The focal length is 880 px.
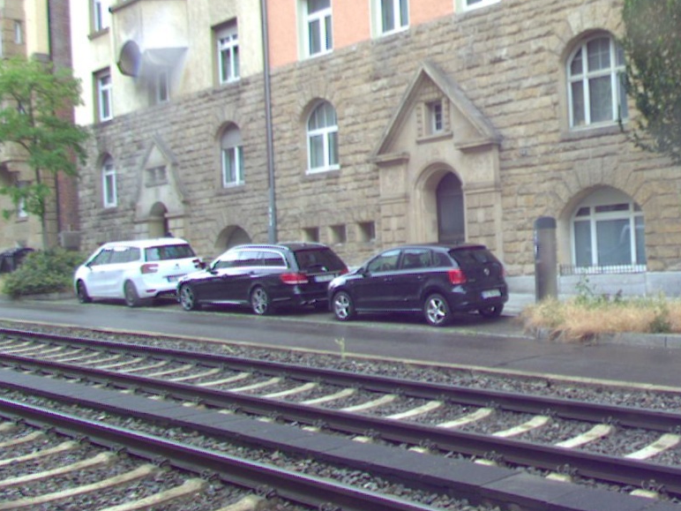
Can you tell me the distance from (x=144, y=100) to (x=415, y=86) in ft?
46.5

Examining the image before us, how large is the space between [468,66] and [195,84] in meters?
12.2

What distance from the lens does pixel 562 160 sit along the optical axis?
18.7 m

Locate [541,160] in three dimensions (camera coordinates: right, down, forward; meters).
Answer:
(4.45, -2.05, 19.07)

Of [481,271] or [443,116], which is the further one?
[443,116]

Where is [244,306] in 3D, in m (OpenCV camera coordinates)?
(-1.99, 1.08, 19.74)

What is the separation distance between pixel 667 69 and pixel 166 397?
27.1 feet

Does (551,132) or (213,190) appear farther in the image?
(213,190)

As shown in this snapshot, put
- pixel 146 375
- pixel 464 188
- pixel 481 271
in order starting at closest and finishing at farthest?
pixel 146 375 < pixel 481 271 < pixel 464 188

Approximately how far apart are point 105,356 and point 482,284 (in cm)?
620

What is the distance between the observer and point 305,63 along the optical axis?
2564cm

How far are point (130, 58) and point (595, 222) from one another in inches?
765

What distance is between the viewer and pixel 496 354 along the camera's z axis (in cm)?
1169

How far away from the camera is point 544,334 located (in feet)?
43.4

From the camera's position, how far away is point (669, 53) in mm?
13207

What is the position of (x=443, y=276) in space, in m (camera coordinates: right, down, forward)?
(1.83, 0.36, 15.44)

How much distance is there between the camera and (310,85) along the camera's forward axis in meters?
25.4

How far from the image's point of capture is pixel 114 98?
113ft

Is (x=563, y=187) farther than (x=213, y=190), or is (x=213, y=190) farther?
(x=213, y=190)

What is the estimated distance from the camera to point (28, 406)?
9.49m

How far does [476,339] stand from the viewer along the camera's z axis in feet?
45.6

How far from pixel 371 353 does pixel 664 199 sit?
771 centimetres

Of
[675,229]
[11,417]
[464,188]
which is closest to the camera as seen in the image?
[11,417]
